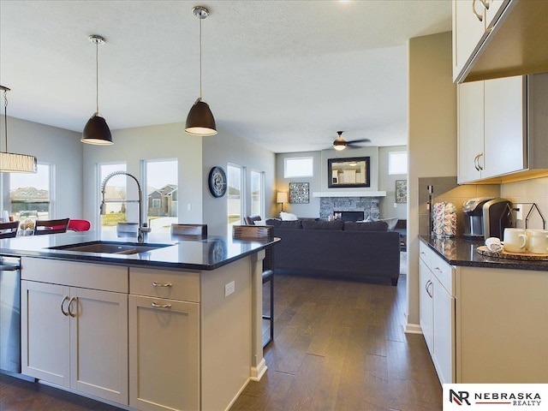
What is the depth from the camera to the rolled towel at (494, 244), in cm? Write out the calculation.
Opposite edges: (485, 245), (503, 245)
True size parallel to the image plane ≈ 10.1 cm
Apparent size = 503 - 485 = 18 px
Focal length ≈ 300 px
Distance from the camera = focal length * true size / apparent size = 300 * 10.1 / 18 = 168.3 cm
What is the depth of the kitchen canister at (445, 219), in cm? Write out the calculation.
Opposite edges: (444, 201), (444, 236)
True size parallel to the image plane ≈ 30.5 cm
Apparent size = 236 - 201 = 35 px
Distance from the camera = focal length * true size / apparent size = 300 * 30.5 / 35 = 261.4 cm
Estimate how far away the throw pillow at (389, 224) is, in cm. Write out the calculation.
Opposite edges: (378, 220), (398, 220)
True size parallel to the image plane ≈ 40.8 cm
Apparent size = 398 - 378 = 20 px
Distance from the camera = focal length * true size / apparent size = 300 * 40.8 / 20 = 612.0 cm
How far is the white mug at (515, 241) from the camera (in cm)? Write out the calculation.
Opposite edges: (515, 228), (515, 253)
True size parallel to the image plane ≈ 13.6 cm
Apparent size = 253 - 228 = 25 px
Distance from the camera = focal length * true size / apparent size = 300 * 13.6 / 25 = 163.2 cm
